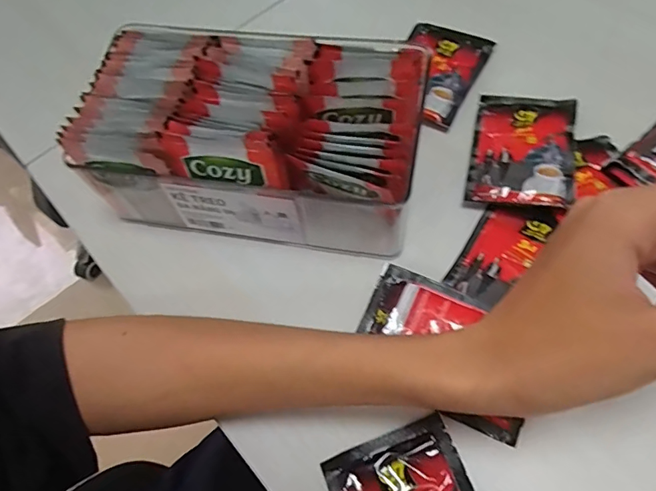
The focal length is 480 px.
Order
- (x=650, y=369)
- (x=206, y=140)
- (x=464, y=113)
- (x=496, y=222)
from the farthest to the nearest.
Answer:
(x=464, y=113), (x=496, y=222), (x=206, y=140), (x=650, y=369)

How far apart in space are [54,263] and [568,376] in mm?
1525

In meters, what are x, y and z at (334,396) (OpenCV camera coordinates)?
(0.003, 0.069, 0.218)

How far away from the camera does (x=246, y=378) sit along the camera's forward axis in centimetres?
22.6

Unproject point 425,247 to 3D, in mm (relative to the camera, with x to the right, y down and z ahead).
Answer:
(63, 2, 308)

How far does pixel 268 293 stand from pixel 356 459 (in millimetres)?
123

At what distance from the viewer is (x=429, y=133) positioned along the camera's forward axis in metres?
0.350

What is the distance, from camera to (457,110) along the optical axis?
1.183 feet

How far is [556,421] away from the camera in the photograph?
0.253m

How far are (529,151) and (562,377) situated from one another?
193 mm

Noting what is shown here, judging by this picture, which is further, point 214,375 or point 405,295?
point 405,295

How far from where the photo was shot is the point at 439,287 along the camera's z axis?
11.33 inches

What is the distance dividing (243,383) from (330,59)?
19.5 cm

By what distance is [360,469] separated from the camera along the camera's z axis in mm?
247

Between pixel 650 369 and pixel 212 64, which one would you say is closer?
pixel 650 369

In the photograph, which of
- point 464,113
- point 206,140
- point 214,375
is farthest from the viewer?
point 464,113

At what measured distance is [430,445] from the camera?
249 millimetres

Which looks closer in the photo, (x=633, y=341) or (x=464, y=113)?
(x=633, y=341)

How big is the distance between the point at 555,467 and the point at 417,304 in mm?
108

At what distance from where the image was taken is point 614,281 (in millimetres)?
171

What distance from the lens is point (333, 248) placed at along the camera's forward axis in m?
0.309

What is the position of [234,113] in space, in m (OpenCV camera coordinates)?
(-0.055, -0.079, 0.283)
